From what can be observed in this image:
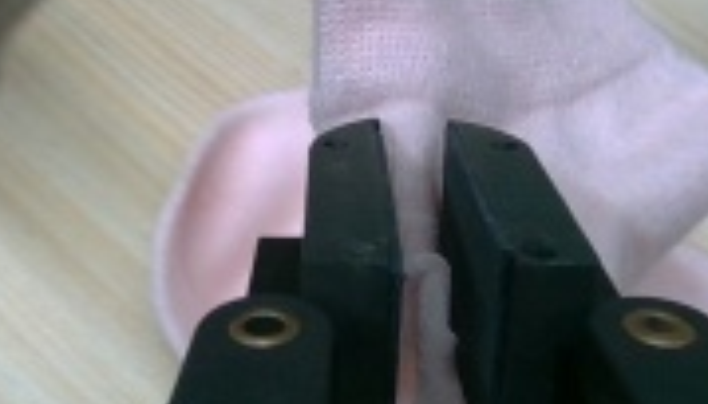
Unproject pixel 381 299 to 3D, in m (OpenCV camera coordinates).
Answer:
(0.002, 0.008, 0.077)

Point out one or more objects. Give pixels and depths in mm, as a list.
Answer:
- pink sock (611,101): 143 mm

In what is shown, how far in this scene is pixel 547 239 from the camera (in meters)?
0.08

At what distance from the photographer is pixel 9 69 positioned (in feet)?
0.67

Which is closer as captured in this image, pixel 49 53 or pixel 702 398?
pixel 702 398

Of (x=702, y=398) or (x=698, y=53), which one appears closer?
(x=702, y=398)

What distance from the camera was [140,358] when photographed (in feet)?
0.60

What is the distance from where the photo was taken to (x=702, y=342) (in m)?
0.07

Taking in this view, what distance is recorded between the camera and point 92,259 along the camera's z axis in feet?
0.62

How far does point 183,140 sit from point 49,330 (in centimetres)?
5.0

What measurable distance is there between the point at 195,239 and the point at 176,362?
2.6 cm

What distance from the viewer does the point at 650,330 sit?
73 millimetres

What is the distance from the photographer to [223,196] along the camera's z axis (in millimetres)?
185

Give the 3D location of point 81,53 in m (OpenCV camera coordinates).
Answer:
(-0.066, -0.036, 0.203)

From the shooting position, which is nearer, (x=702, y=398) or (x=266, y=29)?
(x=702, y=398)

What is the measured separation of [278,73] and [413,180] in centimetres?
9.3

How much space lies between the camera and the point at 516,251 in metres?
0.08
